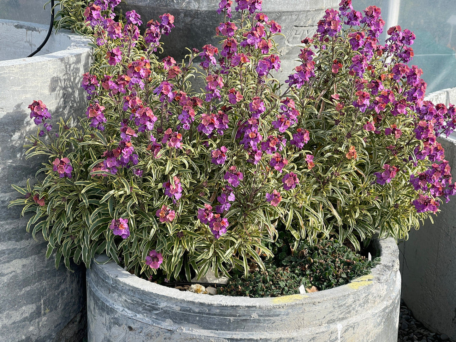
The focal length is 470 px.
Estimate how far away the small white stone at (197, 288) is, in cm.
212.9
